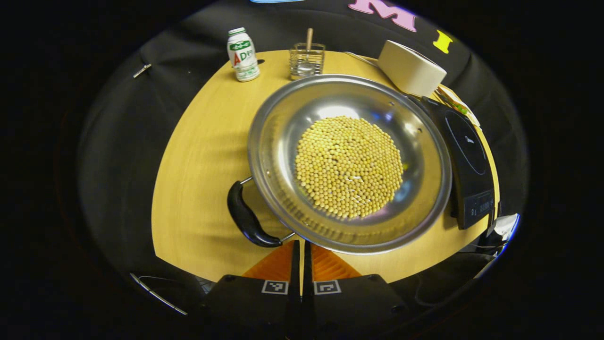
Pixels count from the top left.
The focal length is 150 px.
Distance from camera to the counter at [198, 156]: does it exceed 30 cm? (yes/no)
no
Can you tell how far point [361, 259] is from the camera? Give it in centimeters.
17.2 cm
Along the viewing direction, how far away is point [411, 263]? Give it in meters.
0.162 m
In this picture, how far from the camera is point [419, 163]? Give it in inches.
7.8 in
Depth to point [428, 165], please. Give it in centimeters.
18.9 cm
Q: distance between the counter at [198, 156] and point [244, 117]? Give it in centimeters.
11.8 cm
